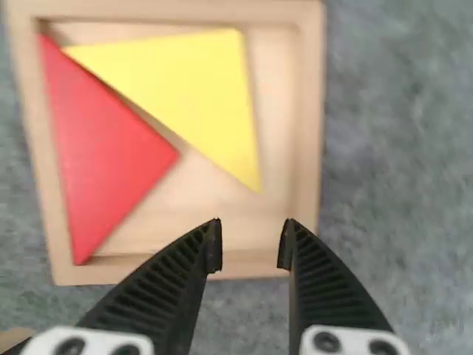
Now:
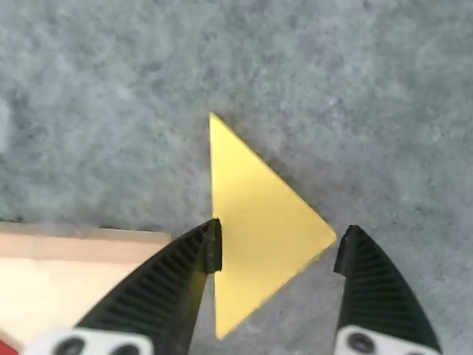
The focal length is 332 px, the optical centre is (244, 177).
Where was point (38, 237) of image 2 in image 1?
out of view
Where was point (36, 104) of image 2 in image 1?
out of view
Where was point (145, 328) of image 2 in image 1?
on the gripper
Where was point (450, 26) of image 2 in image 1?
out of view
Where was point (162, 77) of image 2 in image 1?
out of view
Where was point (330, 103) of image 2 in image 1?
out of view
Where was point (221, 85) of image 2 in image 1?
out of view
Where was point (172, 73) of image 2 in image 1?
out of view
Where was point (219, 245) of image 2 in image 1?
on the gripper
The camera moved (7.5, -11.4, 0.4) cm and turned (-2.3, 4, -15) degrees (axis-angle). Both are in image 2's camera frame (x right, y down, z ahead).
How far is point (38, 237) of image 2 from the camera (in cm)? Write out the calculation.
Match in image 1: out of view, so can't triangulate
Depth by eye: about 12.2 cm
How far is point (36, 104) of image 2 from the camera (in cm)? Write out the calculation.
Match in image 1: out of view, so can't triangulate
Depth by eye: about 11.3 cm
